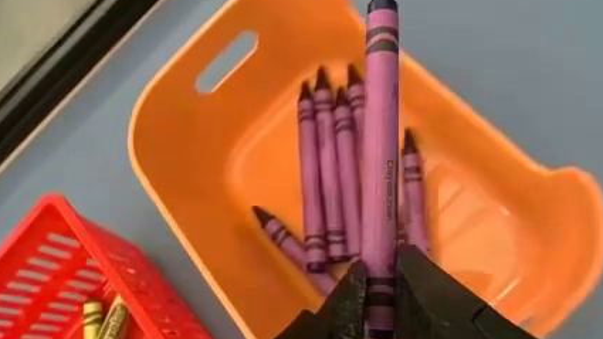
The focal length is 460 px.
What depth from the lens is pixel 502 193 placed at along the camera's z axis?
176 mm

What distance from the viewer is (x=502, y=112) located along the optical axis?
194mm

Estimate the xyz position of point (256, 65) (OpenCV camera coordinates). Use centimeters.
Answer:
(-2.0, -4.6, 20.8)

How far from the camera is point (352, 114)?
207 mm

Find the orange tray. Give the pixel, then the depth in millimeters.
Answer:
(484, 239), 178 millimeters

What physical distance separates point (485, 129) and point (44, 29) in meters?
1.823

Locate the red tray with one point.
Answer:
[30, 302]

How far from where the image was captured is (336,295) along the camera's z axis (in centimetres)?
7.9

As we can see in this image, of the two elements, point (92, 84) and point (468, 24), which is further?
point (92, 84)

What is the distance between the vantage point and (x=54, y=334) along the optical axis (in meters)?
0.231

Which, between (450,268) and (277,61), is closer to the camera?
(450,268)

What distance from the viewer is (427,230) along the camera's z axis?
0.612ft

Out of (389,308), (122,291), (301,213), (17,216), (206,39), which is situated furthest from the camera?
(17,216)

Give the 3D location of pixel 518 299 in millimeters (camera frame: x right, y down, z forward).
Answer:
(81, 49, 166)

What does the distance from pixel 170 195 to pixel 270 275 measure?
0.175 feet

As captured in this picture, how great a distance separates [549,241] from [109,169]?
22.3cm

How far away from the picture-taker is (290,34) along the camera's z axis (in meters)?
0.205

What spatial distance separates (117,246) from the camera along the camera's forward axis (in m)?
0.203

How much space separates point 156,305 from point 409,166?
11.7 centimetres
